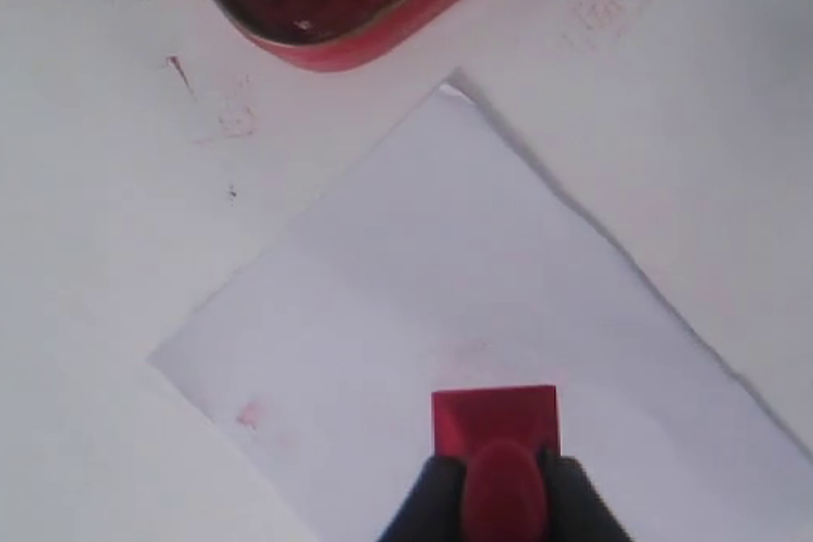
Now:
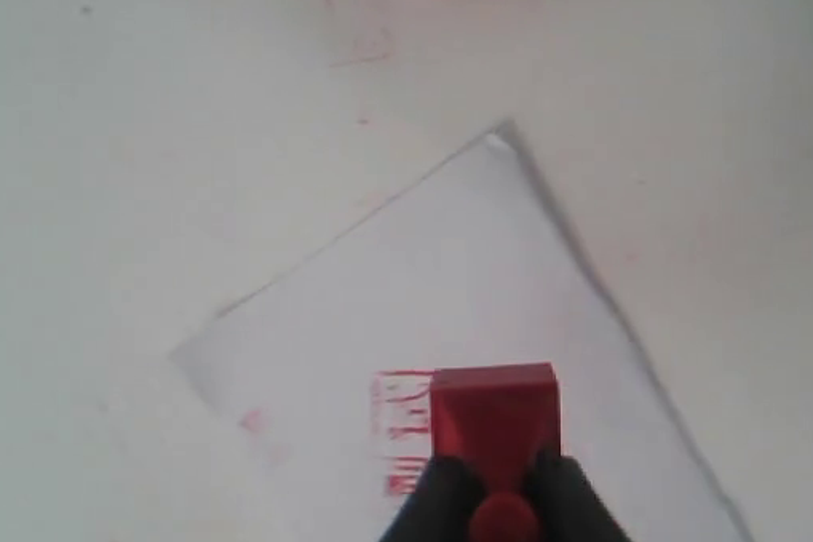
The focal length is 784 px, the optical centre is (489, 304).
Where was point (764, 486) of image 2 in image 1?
[628, 514]
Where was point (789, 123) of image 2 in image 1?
[621, 189]
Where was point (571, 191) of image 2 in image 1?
[437, 254]
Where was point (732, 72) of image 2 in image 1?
[570, 147]
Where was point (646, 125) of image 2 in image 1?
[500, 194]
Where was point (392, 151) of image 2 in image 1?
[262, 224]
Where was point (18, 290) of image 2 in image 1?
out of view
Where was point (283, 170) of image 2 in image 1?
[148, 246]
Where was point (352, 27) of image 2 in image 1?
[218, 110]
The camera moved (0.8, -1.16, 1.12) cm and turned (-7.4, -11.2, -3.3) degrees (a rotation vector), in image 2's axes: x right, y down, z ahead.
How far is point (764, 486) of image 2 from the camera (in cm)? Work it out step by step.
Same point in image 1: (628, 514)
Lens distortion: small
With the camera's turn undone = (628, 514) rotated by (7.4, 11.2, 3.3) degrees = (778, 429)
Parallax in y = 429 − 486 = -57 px
Pixels from centre = 429 − 304 = 125 px
Depth = (focal length × move down − pixels from centre × move ahead) / parallax = (784 × (-1.16) − 125 × 1.12) / (-57) = (-909.44 − 140) / (-57) = -1049.44 / (-57) = 18.4 cm
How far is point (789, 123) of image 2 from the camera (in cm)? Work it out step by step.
Same point in image 1: (621, 189)
Lens distortion: small
With the camera's turn undone = (621, 189) rotated by (7.4, 11.2, 3.3) degrees = (803, 86)
Parallax in y = 86 − 123 = -37 px
Pixels from centre = 86 − 304 = -218 px
Depth = (focal length × move down − pixels from centre × move ahead) / parallax = (784 × (-1.16) − (-218) × 1.12) / (-37) = (-909.44 − (-244.16)) / (-37) = -665.28 / (-37) = 18.0 cm
